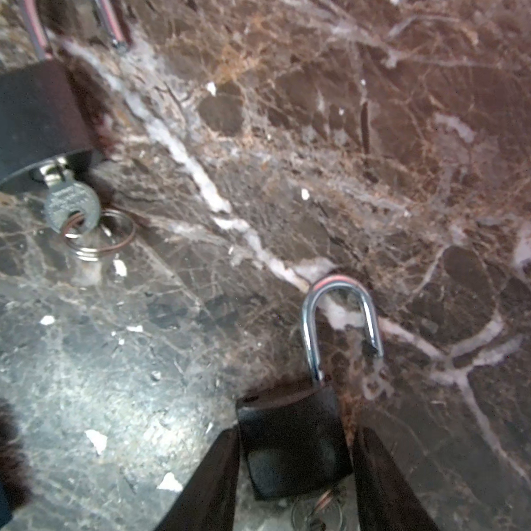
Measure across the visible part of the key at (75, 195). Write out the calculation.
True span ≈ 1.5 cm
Opposite edges: (46, 198), (96, 194)
Span in pixels = √((96 - 46)² + (198 - 194)²) = 50 px
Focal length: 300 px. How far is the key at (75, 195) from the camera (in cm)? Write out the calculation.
Depth = focal length · true span / span in pixels = 300 · 1.5 / 50 = 9.0 cm
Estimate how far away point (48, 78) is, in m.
0.09
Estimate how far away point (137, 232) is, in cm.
10.1
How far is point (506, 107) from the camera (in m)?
0.10
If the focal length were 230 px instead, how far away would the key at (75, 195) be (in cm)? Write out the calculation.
Depth = focal length · true span / span in pixels = 230 · 1.5 / 50 = 6.9 cm
